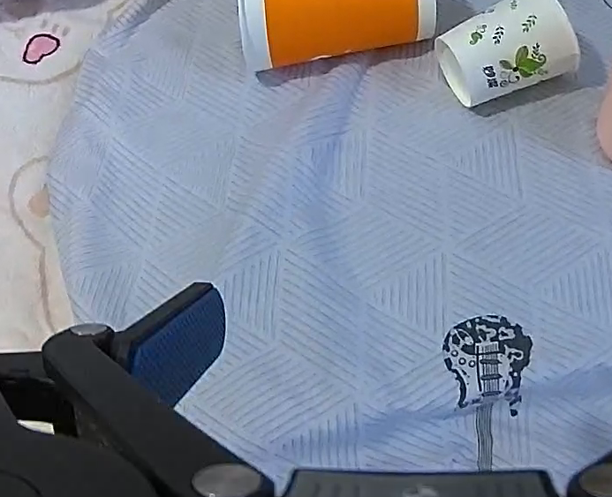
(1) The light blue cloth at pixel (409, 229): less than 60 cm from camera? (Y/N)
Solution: Y
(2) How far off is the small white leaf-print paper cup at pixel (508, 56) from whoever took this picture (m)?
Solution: About 0.390 m from the camera.
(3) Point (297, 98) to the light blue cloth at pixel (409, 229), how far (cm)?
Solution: Somewhere around 13.0 cm.
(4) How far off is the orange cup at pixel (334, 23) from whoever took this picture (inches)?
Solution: 16.8 in, roughly.
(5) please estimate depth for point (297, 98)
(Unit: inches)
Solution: Roughly 18.1 in from the viewpoint.
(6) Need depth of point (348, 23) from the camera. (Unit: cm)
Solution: Point (348, 23) sits about 42.6 cm away.
